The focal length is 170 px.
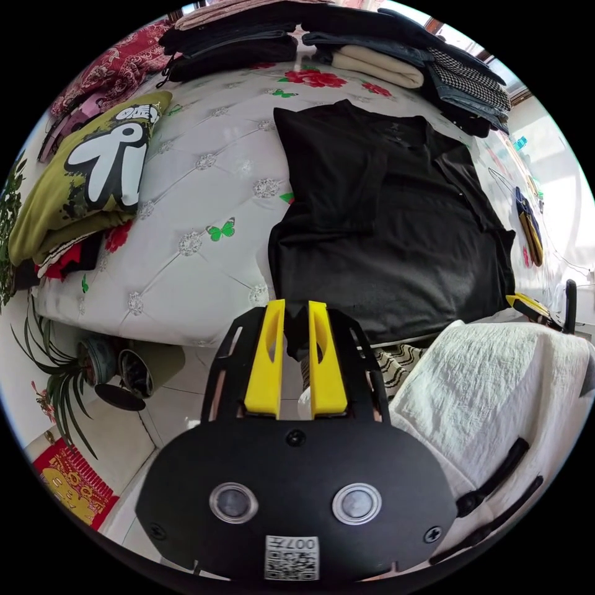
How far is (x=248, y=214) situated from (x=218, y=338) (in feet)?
0.515

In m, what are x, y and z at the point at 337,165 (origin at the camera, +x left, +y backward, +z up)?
(-0.050, -0.187, 0.182)

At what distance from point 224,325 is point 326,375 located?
0.157 m

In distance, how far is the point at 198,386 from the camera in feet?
3.086

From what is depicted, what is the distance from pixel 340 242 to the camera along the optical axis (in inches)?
7.57

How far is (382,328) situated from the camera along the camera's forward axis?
203 mm

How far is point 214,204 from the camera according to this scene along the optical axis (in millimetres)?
188

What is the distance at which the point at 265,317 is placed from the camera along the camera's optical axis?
0.340 feet

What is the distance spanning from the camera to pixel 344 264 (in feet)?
0.631

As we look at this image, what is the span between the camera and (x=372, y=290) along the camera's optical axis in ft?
0.640

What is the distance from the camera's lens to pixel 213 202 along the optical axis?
0.618 feet

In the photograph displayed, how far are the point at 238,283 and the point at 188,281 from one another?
0.066 meters

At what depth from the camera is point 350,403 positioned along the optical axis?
62mm

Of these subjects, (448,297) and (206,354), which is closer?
(448,297)

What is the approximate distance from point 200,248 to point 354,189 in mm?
208

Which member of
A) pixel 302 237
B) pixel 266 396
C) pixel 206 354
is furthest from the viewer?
pixel 206 354

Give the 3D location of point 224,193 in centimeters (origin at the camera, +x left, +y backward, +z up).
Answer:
(9.9, -18.9, 14.2)

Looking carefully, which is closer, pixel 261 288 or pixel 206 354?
pixel 261 288

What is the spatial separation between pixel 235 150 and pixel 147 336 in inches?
12.20

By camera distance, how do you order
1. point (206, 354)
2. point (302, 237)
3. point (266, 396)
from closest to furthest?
point (266, 396)
point (302, 237)
point (206, 354)

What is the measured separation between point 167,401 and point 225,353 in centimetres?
142.1

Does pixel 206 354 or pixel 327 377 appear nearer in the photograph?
pixel 327 377

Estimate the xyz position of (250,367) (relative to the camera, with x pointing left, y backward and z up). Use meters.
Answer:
(0.023, -0.074, -0.030)
